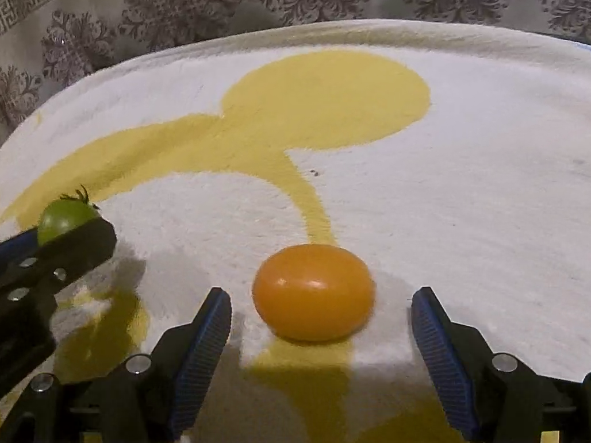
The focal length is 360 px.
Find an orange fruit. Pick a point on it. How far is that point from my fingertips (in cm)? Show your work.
Where the fingertips would meet: pixel (321, 302), depth ≈ 12.9 cm
Orange fruit: pixel (310, 291), depth ≈ 11.3 cm
Forward = object depth − fingertip depth = 11.3 − 12.9 = -1.6 cm
Right of the fingertips ≈ -0.4 cm
Down from the fingertips ≈ -0.8 cm
Straight-line distance = √(forward² + right² + down²) = √((-1.6)² + (-0.4)² + (-0.8)²) = 1.8 cm
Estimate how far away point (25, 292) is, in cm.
6.8
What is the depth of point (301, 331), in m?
0.116
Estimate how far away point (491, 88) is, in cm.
21.1
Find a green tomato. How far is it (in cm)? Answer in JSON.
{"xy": [64, 214], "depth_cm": 12.4}
